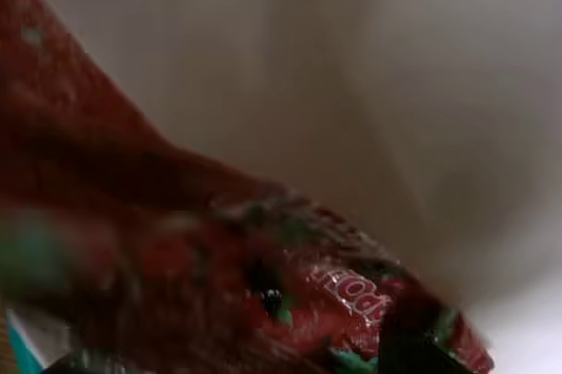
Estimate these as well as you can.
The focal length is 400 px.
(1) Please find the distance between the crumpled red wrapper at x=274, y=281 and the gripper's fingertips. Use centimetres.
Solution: 1.7
